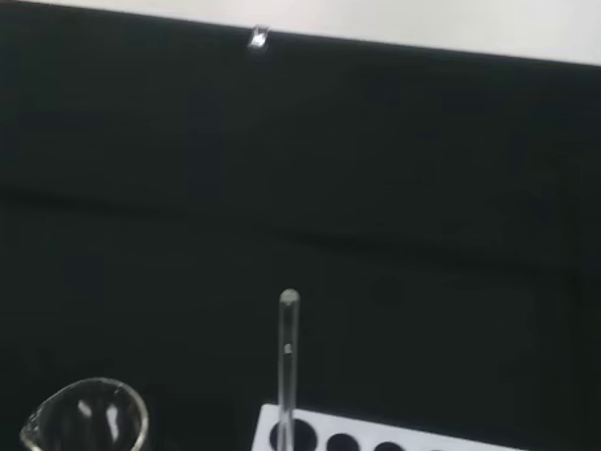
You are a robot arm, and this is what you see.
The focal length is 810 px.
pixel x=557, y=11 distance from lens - 1044 mm
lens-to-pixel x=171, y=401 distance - 608 mm
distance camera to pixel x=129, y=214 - 750 mm
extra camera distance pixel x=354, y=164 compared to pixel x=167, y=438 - 230 mm
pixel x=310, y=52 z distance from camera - 959 mm
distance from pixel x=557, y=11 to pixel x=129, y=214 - 625 mm
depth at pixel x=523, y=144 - 850 mm
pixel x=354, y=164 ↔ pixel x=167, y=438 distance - 350 mm
